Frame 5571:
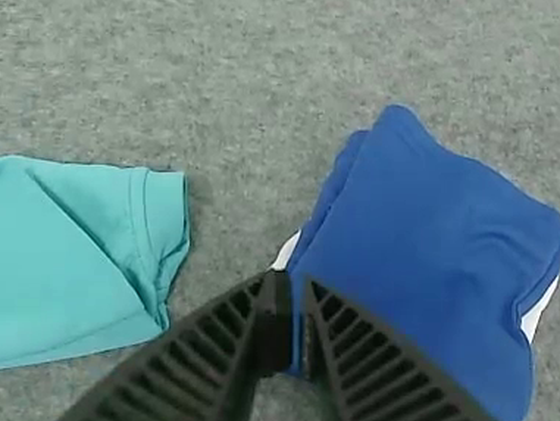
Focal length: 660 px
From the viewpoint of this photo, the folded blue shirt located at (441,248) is 38.3 cm away.
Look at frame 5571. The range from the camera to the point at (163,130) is 41.9 cm.
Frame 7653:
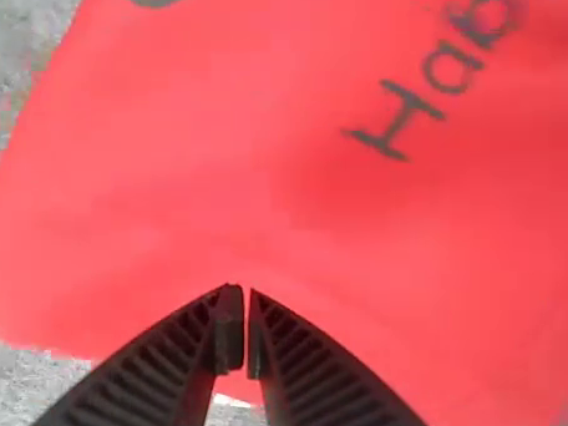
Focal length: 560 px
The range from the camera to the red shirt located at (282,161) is 15.2 cm.
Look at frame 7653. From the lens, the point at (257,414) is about 20.3 cm away.
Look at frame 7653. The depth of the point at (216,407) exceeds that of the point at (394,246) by 4.1 cm.
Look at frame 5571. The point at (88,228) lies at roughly 35.8 cm from the camera.
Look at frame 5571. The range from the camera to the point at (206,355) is 11.1 cm.
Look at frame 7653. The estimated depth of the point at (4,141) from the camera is 15.9 cm.
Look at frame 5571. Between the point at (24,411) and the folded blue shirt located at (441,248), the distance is 23.3 cm.
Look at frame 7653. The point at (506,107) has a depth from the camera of 15.2 cm.
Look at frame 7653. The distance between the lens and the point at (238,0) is 14.2 cm.
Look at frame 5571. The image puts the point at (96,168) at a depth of 37.1 cm.
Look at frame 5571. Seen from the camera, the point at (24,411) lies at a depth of 33.1 cm.
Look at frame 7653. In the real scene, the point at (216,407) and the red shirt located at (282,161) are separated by 10.1 cm, point to point.
